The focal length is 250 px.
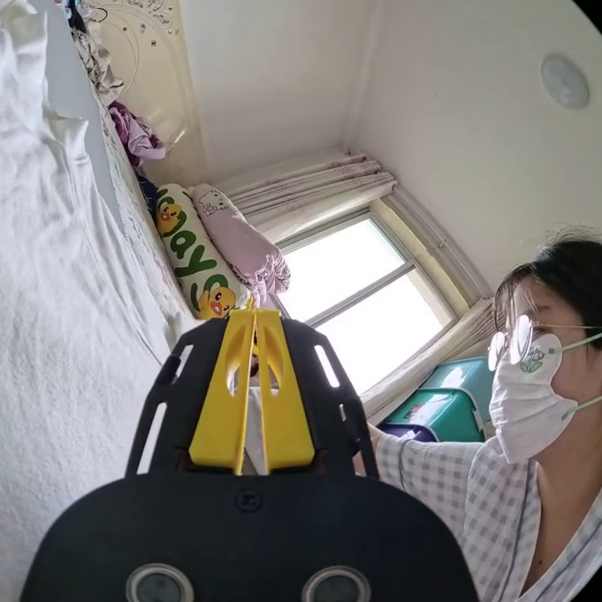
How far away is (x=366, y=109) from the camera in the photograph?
8.266 feet

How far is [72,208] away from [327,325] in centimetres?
224.3

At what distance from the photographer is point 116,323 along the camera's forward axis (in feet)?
0.523

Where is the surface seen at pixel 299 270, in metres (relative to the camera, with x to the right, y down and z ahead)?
(-0.014, -0.310, 2.508)

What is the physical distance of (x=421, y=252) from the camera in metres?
2.730

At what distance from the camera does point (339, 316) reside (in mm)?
2386

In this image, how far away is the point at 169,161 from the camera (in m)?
1.783

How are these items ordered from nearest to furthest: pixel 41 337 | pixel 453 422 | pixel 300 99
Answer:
pixel 41 337
pixel 453 422
pixel 300 99

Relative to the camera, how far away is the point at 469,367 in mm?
1543

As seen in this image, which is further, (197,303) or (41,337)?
(197,303)

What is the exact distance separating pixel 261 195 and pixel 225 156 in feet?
1.850

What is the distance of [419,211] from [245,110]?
88.02 inches

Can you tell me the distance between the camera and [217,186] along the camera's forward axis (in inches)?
92.38

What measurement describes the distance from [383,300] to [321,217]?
1.059m

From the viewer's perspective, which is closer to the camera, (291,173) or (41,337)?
(41,337)

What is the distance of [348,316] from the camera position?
240.8 centimetres

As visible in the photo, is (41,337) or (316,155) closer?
(41,337)

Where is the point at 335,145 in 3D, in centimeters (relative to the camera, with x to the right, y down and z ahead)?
(53.4, -207.5, 299.5)

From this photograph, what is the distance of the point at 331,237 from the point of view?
2.772m

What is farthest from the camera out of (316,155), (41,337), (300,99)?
(316,155)

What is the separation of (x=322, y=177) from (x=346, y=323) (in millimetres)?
1565

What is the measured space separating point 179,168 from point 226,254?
131.1 cm

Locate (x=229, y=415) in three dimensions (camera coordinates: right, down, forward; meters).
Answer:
(-0.021, 0.035, 0.069)
